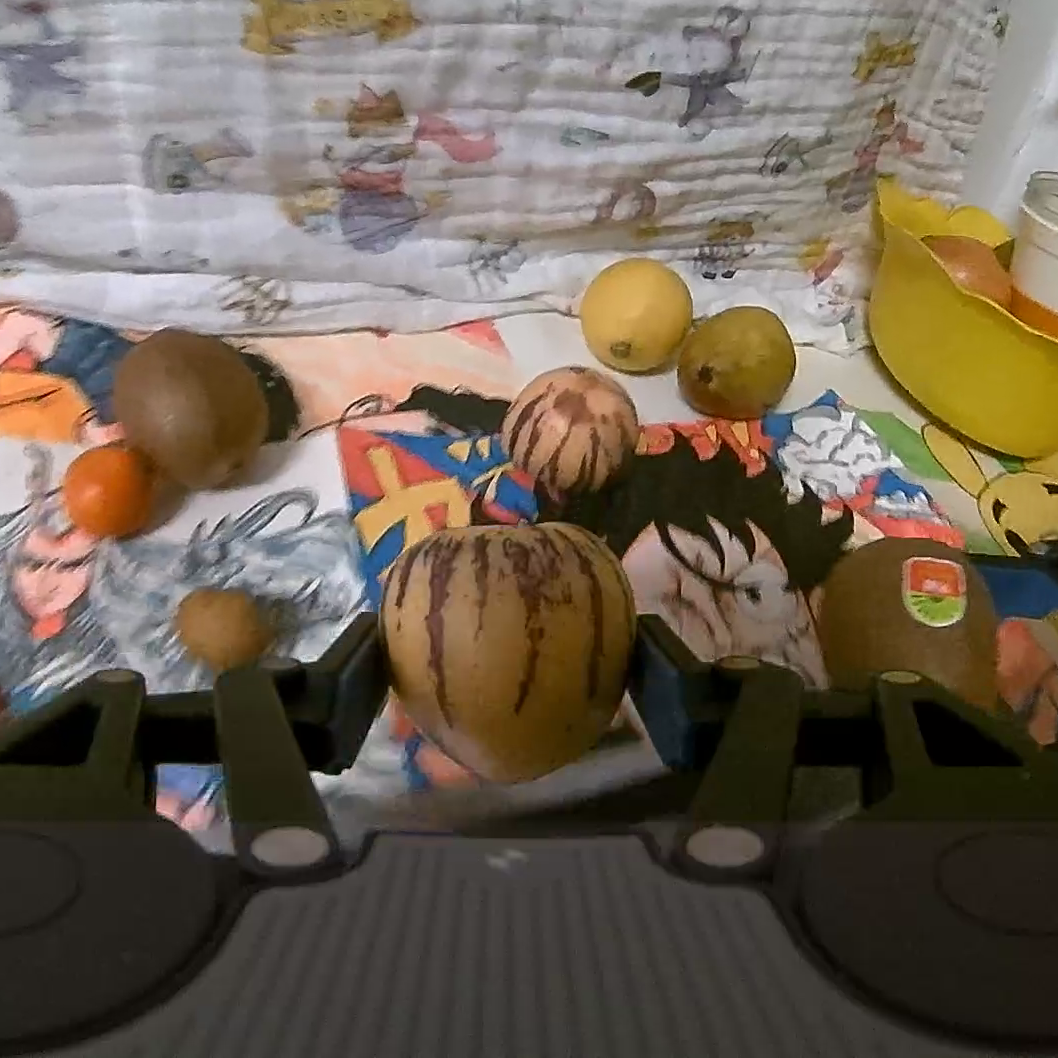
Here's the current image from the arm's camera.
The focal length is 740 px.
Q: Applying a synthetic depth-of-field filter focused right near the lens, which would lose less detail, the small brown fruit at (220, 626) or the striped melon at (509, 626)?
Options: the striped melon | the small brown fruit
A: the striped melon
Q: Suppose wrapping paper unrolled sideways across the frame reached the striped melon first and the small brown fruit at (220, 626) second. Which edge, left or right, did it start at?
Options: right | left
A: right
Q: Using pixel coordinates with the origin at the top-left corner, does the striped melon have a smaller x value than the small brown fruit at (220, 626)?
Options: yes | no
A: no
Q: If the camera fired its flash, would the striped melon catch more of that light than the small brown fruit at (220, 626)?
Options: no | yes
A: yes
